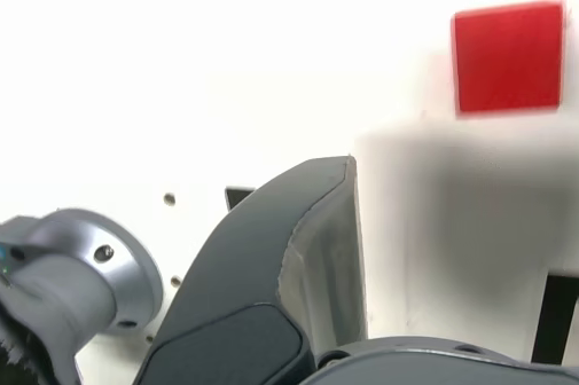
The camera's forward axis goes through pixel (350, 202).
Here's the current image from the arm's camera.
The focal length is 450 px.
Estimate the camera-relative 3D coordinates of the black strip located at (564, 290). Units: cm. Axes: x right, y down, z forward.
12.2, 5.0, 25.4
